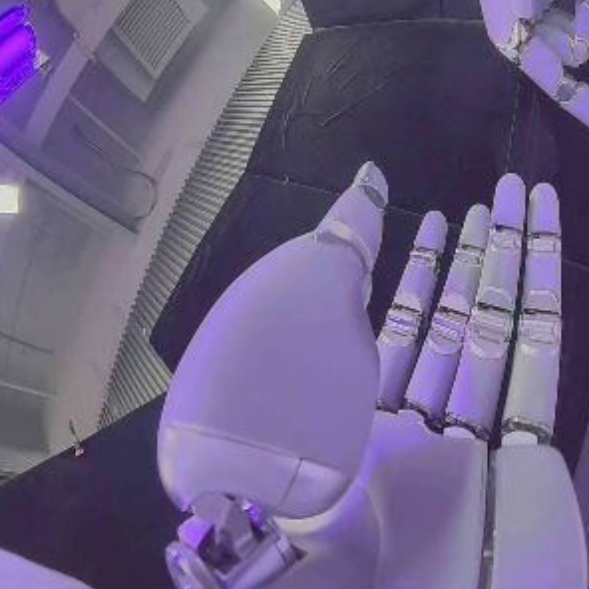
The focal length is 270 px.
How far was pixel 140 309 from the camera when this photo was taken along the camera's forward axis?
146.8 cm

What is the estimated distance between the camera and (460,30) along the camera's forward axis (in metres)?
0.761

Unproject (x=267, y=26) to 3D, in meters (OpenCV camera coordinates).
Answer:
(-0.270, -1.570, 1.641)

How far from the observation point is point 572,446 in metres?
0.398

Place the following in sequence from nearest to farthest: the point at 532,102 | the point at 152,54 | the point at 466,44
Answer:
the point at 532,102 < the point at 466,44 < the point at 152,54

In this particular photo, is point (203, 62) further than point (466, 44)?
Yes

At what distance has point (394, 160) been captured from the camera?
0.805 meters

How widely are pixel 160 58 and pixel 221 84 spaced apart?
515mm

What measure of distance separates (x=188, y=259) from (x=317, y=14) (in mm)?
1218

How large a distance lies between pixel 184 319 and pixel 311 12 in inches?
54.44

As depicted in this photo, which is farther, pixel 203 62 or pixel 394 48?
pixel 203 62

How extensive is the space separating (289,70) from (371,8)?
505mm

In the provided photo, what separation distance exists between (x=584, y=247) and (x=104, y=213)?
2377 millimetres

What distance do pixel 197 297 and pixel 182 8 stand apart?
1.743 metres

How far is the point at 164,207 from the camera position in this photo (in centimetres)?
162.0

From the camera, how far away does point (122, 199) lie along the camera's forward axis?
1.640m

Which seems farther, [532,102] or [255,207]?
[255,207]

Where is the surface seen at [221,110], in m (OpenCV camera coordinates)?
(-0.525, -0.971, 1.656)

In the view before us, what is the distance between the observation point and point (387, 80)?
0.899m

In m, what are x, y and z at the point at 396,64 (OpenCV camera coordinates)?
(0.397, -0.754, 0.893)

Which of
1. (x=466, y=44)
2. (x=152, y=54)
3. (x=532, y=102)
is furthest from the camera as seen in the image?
(x=152, y=54)

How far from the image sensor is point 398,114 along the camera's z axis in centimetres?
83.4

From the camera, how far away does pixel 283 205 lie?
1.029 m
